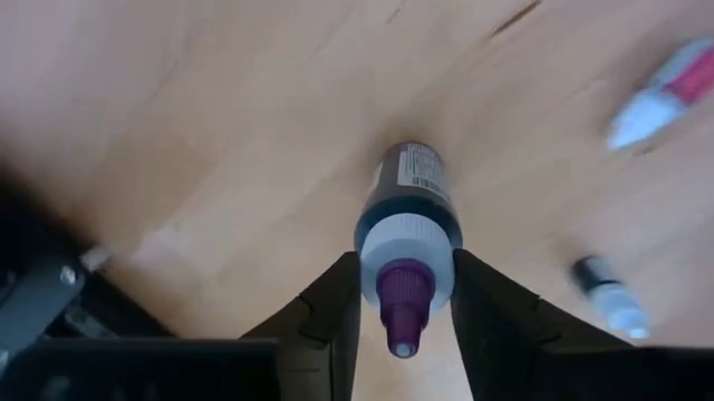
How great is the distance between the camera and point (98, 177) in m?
0.211

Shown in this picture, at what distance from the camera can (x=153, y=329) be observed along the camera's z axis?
24.6 centimetres

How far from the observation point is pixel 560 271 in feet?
0.710

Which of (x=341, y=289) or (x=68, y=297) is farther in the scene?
(x=68, y=297)

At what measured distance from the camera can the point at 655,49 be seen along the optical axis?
16.7 cm

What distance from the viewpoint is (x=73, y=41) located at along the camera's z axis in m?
0.182

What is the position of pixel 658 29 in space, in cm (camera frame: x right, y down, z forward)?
(13.6, -8.0, 16.3)

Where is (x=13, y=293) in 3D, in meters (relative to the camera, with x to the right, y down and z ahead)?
(-0.210, 0.055, 0.217)

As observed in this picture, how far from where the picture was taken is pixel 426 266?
0.090 metres

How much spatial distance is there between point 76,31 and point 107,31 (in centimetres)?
1.6

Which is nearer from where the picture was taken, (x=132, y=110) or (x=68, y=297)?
(x=132, y=110)

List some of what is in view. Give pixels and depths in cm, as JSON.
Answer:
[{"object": "dark purple dropper bottle", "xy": [407, 201], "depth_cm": 10.6}]

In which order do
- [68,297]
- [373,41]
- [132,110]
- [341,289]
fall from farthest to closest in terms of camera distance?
[68,297] > [132,110] > [373,41] > [341,289]

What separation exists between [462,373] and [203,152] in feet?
0.587

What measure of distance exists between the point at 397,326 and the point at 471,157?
13.5 centimetres

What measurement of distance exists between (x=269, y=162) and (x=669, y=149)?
21.1 centimetres

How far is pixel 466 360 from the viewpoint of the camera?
0.071 meters

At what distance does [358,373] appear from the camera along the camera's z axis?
0.260 m
